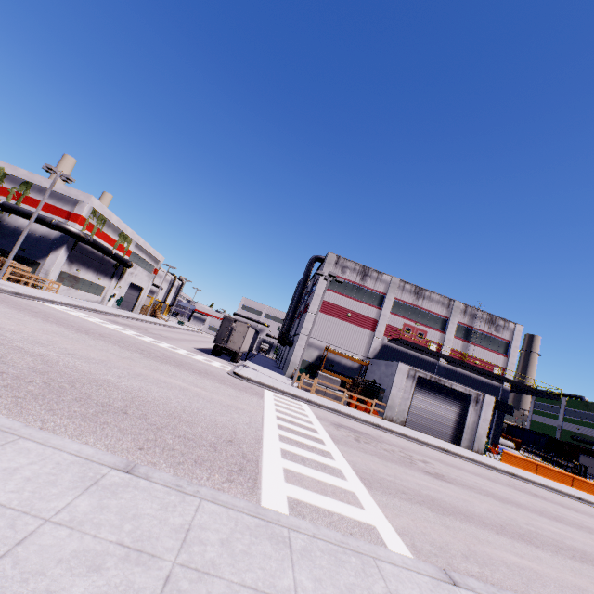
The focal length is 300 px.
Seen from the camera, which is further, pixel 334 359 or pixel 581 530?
pixel 334 359

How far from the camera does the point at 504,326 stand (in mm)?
35531

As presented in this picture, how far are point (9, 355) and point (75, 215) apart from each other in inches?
1177

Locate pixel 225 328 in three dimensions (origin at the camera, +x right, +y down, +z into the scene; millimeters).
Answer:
(-6804, 2941, 28094)

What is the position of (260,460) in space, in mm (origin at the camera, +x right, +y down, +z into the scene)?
(-871, 3893, 7059)

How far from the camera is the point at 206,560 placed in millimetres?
3129

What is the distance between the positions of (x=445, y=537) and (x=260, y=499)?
176 inches

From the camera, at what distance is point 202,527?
3.61 m

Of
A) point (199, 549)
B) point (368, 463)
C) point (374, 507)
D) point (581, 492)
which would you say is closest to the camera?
point (199, 549)

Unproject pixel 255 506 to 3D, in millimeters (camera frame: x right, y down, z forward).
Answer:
(-619, 3138, 4453)

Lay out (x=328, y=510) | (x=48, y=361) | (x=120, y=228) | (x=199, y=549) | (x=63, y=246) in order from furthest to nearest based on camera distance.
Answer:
(x=120, y=228)
(x=63, y=246)
(x=48, y=361)
(x=328, y=510)
(x=199, y=549)

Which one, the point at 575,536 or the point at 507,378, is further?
the point at 507,378

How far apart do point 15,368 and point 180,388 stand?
4977mm

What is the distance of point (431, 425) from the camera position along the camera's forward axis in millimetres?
25094

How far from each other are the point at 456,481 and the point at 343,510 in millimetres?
9412

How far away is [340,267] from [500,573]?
1187 inches

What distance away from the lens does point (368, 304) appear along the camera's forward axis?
34.3 meters

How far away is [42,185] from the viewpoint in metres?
31.5

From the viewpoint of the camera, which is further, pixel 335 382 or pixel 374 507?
pixel 335 382

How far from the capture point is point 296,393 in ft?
66.3

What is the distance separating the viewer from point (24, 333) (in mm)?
10867

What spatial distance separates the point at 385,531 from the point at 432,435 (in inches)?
887

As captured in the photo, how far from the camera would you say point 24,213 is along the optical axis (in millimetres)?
29594
